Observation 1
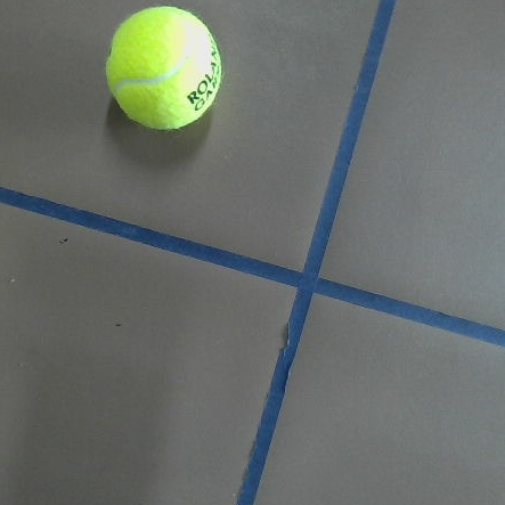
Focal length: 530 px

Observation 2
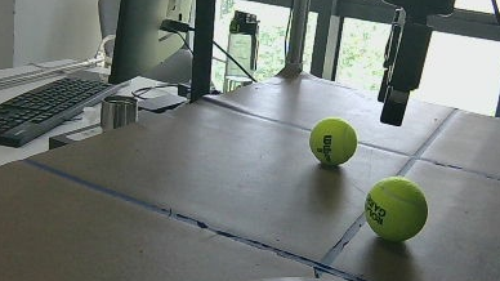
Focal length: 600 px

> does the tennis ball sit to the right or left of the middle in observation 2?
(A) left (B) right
(B) right
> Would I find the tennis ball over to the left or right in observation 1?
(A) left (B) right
(A) left
